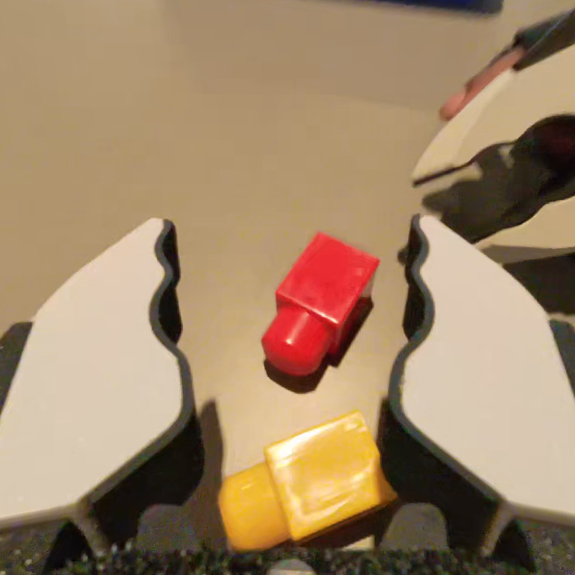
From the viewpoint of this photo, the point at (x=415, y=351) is nine centimetres away.
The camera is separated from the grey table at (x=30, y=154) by twenty-nine centimetres.
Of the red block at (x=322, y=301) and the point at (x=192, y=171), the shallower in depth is the red block at (x=322, y=301).
